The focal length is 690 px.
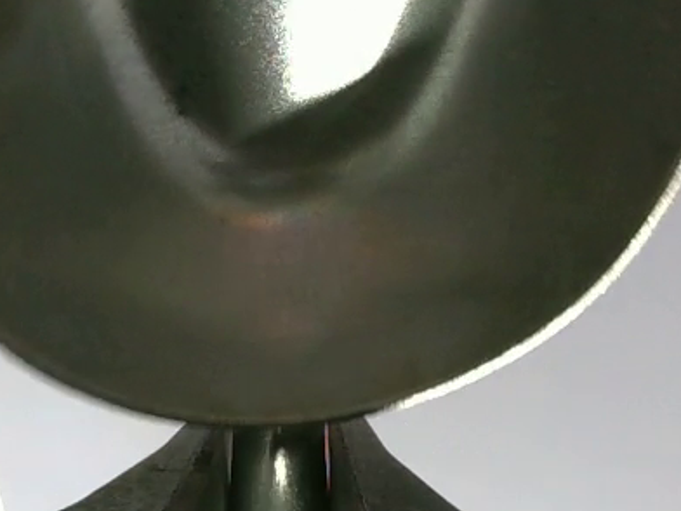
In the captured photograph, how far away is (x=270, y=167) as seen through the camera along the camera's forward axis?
11.1cm

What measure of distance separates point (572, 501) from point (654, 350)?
0.14m

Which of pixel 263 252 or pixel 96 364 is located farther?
pixel 263 252

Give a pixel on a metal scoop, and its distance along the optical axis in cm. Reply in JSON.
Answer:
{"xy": [275, 159], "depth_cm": 11.1}

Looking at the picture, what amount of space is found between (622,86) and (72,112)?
0.07 m

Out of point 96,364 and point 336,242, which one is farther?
point 336,242

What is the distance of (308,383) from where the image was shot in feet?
0.32

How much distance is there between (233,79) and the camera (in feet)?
0.35

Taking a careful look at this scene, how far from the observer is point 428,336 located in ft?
0.32

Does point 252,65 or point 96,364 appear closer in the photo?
point 96,364

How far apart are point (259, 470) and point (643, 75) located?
7.6 centimetres

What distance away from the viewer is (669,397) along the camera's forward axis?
51.5cm

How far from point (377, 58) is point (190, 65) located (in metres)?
0.03

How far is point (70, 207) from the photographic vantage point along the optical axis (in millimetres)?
92

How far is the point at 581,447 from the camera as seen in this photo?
545 mm

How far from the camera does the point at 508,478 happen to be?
572 millimetres

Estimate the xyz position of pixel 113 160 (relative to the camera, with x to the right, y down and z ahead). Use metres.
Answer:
(-0.033, -0.014, 0.099)

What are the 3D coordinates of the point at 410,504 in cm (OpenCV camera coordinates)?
(0.8, 3.0, 8.0)
